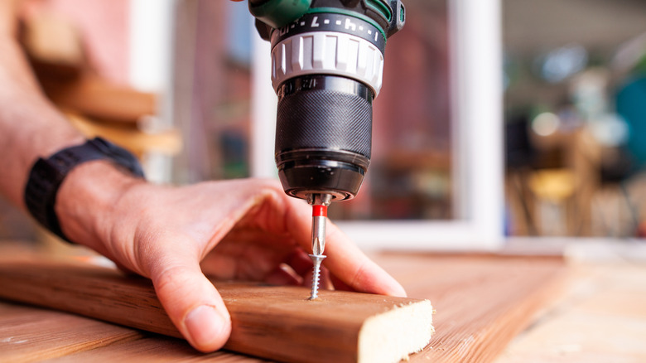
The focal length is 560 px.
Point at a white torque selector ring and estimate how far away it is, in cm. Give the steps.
Location: (327, 58)
Endpoints: (272, 55), (383, 61)
Apparent span = sqrt((383 - 272)^2 + (61 - 55)^2) = 111 px
True span ≈ 4.9 cm
Depth = focal length * true span / apparent span = 560 * 4.9 / 111 = 24.7 cm
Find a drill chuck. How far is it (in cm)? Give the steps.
Location: (324, 136)
Endpoints: (320, 192), (327, 76)
Apparent span = sqrt((327 - 320)^2 + (192 - 76)^2) = 116 px
True span ≈ 5.2 cm
Depth = focal length * true span / apparent span = 560 * 5.2 / 116 = 25.1 cm
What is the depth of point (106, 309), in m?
0.330
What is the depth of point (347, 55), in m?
0.248
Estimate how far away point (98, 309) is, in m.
0.336
